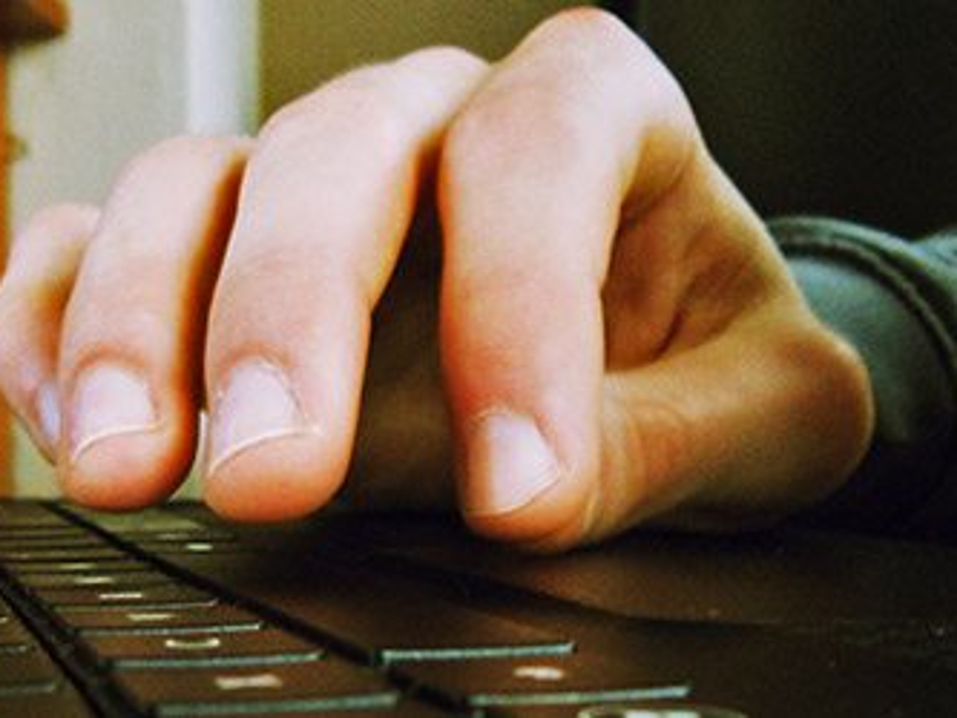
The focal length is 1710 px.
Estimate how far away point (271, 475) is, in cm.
25.5
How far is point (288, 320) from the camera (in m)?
0.273
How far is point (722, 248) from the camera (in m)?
0.367
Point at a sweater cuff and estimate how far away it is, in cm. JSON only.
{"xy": [892, 380], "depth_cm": 41.7}
